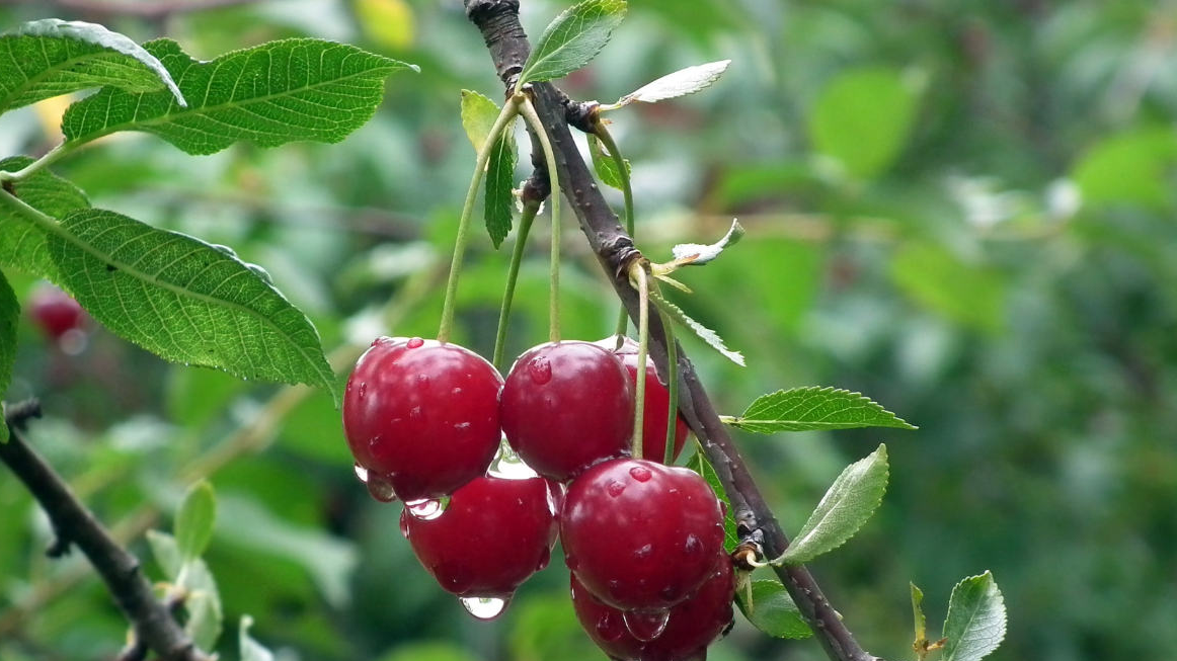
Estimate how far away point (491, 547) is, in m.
0.668
